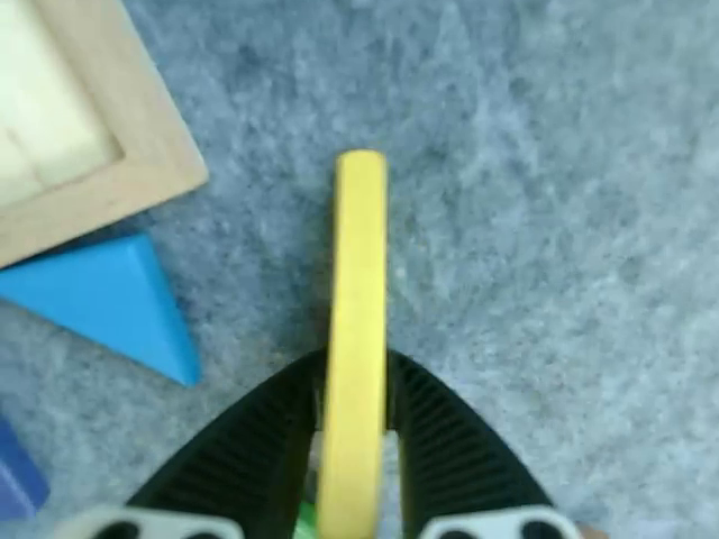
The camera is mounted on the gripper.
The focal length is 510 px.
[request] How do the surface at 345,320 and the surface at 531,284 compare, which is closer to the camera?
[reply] the surface at 345,320
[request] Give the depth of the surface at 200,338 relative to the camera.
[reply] 4.5 inches
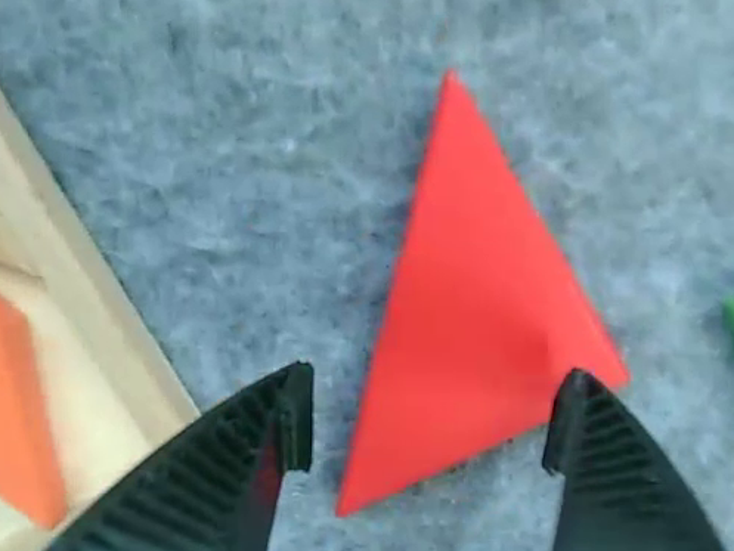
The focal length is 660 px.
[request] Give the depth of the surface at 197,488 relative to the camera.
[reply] 3.6 inches
